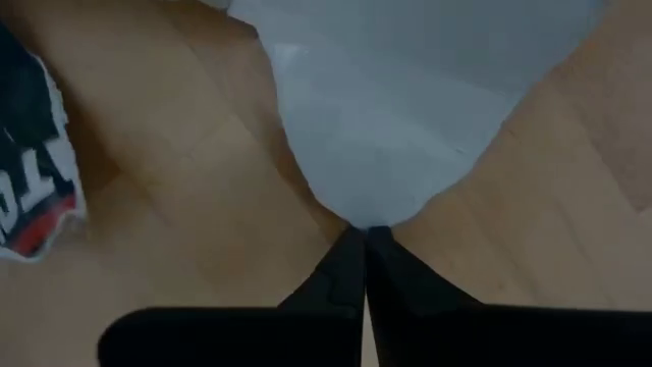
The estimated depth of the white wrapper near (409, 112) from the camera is 105 millimetres.
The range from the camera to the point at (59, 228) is 95 millimetres.
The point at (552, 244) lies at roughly 107 millimetres from the camera.
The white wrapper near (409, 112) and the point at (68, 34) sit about 100 millimetres from each other.
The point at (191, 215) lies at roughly 99 millimetres from the camera.
